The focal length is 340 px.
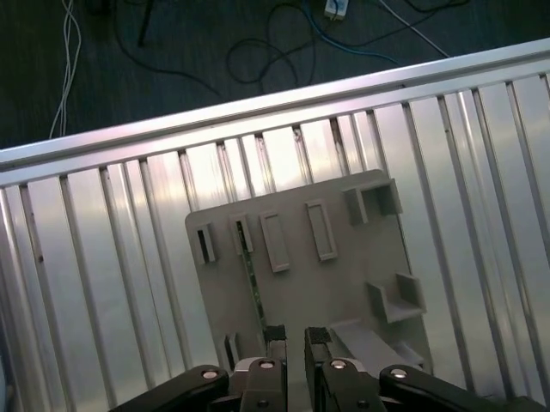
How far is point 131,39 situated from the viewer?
3.810 ft

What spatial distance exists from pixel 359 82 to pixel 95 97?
1083mm

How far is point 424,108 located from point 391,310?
0.212 meters

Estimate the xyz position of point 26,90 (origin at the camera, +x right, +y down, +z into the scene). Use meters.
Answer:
(-0.840, -0.410, 1.144)

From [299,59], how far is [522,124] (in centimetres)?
95.1

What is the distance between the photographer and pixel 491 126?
0.362 metres

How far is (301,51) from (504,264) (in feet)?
3.445

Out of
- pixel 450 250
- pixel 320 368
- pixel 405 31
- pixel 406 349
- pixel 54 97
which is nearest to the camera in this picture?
pixel 320 368

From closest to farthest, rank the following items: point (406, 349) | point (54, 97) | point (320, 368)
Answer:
point (320, 368)
point (406, 349)
point (54, 97)

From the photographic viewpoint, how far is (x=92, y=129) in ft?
3.741

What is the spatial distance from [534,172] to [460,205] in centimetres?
9.1

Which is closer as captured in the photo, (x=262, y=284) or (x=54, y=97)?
(x=262, y=284)

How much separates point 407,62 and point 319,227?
3.702 ft

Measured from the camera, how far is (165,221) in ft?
1.117

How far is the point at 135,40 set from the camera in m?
1.162

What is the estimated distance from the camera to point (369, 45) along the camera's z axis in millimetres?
1209

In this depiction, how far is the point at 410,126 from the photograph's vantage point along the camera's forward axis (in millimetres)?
360

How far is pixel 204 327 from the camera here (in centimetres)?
33.7

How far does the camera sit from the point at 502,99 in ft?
1.194

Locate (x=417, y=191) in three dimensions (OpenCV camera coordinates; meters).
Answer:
(0.150, -0.020, 0.355)

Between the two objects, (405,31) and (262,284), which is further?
(405,31)

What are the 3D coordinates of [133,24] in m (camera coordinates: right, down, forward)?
(-0.483, -0.645, 1.163)

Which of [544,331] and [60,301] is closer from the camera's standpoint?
[60,301]
